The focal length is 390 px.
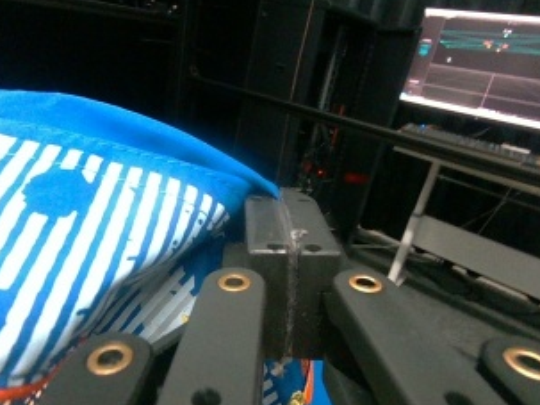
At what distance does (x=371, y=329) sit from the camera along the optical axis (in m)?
0.064

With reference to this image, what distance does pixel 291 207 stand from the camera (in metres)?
0.122

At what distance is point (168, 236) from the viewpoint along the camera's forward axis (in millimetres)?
97

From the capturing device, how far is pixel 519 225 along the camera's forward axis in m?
1.787

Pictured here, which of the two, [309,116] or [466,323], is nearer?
[309,116]

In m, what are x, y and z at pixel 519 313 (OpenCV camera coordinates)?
(1.143, 0.510, 1.870)

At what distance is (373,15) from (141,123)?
2.258 metres

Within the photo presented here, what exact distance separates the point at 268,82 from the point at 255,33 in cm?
20.0

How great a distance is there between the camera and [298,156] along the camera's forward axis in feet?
7.140

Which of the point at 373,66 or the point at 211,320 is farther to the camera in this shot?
the point at 373,66

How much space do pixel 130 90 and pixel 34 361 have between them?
1.589 meters

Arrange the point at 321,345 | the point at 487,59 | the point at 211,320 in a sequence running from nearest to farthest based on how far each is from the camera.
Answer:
the point at 211,320
the point at 321,345
the point at 487,59

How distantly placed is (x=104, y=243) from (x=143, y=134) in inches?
2.05

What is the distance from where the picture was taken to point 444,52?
151.7 cm

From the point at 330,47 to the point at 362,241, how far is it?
1065 millimetres

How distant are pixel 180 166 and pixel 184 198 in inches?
0.67

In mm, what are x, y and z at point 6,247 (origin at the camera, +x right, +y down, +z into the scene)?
(-57, 10, 79)

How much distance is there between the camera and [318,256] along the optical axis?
0.276 feet

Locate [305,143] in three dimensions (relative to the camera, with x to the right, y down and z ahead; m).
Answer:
(0.194, -0.328, 2.191)

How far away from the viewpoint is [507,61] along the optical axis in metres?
1.434

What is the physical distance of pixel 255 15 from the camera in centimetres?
149.9

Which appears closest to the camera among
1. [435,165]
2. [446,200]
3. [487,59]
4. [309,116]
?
[309,116]

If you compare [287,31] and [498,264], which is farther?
[498,264]
